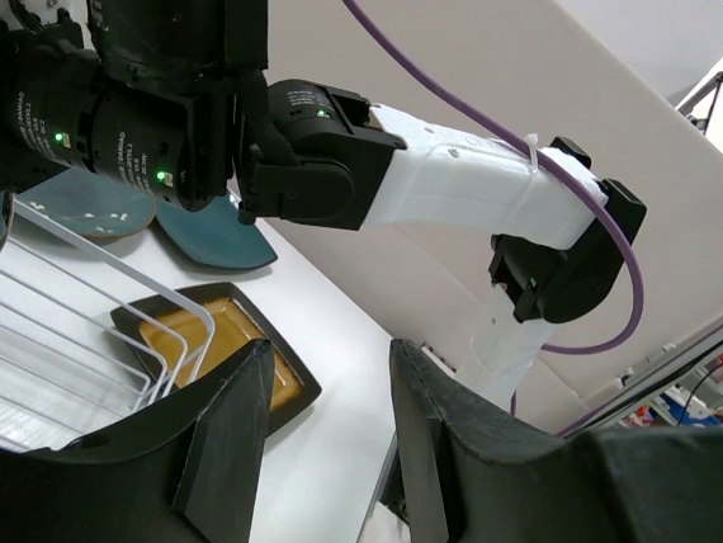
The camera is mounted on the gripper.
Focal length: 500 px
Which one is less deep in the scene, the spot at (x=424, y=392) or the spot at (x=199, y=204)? spot at (x=424, y=392)
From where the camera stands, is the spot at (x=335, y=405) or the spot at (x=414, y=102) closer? spot at (x=335, y=405)
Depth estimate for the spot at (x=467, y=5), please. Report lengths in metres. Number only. 0.748
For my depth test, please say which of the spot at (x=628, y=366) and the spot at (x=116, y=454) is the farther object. spot at (x=628, y=366)
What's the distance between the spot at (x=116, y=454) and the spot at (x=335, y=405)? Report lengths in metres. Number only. 0.614
